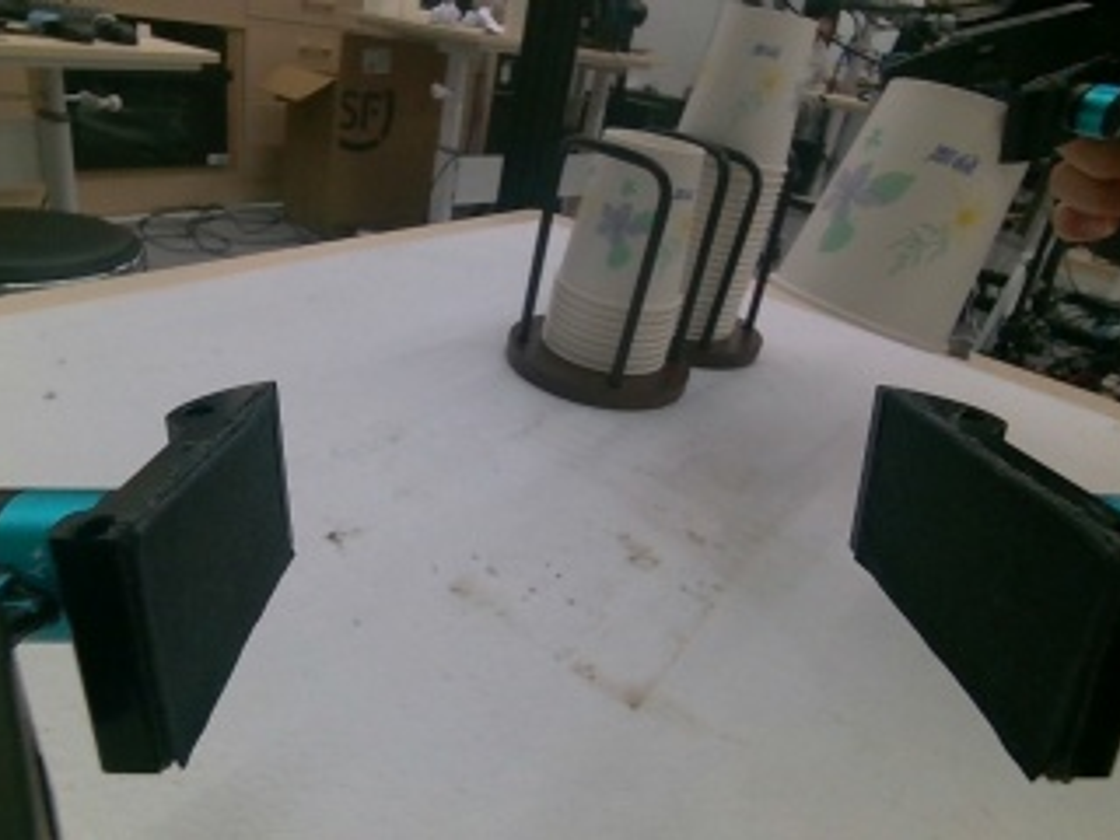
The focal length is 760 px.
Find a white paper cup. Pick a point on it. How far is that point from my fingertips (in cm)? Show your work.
Where the fingertips would meet: pixel (569, 470), depth ≈ 11.4 cm
White paper cup: pixel (887, 253), depth ≈ 26.0 cm
Ahead = object depth - fingertip depth = 26.0 - 11.4 = 14.6 cm
Right of the fingertips ≈ 12.2 cm
Down from the fingertips ≈ -6.5 cm
Straight-line distance = sqrt(ahead^2 + right^2 + down^2) = sqrt(14.6^2 + 12.2^2 + (-6.5)^2) = 20.1 cm
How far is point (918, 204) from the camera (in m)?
0.254
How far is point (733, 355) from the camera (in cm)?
48.2
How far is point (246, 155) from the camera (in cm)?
286.1
